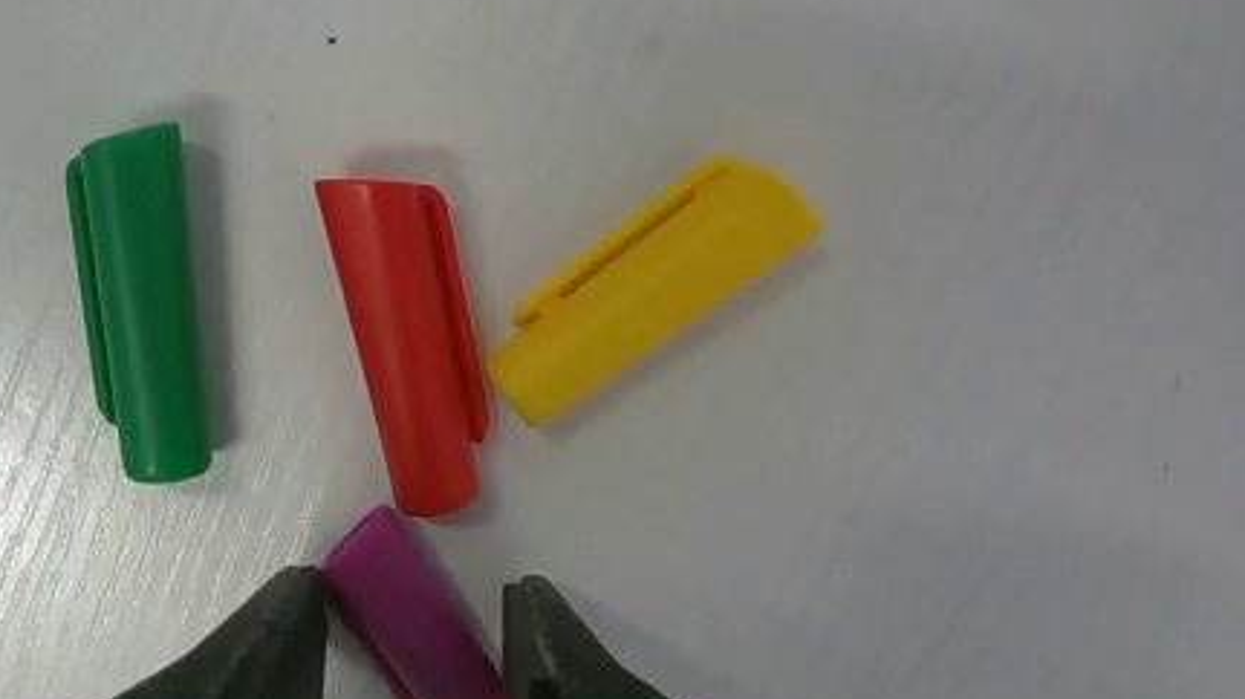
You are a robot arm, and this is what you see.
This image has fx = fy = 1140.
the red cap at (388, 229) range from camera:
12.8 centimeters
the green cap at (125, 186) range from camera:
12.6 centimeters
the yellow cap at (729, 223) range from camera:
13.0 centimeters
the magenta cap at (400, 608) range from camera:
14.2 centimeters
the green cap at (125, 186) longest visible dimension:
4.0 centimeters
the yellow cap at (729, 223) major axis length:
4.0 centimeters
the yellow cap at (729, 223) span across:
1.3 centimeters
